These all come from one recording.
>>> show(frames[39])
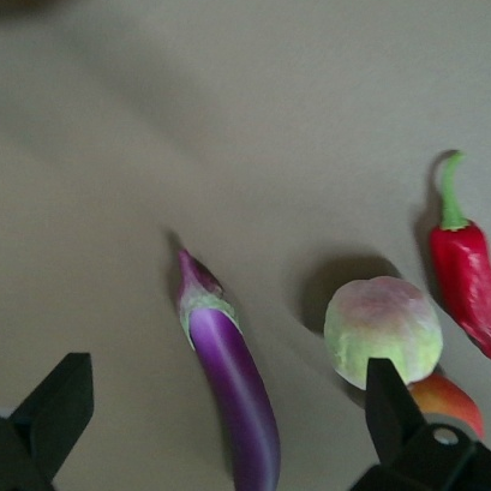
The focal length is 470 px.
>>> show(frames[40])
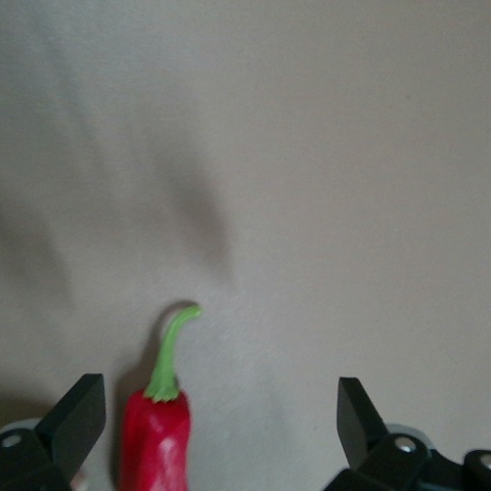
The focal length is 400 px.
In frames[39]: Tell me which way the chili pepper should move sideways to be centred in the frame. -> Left.
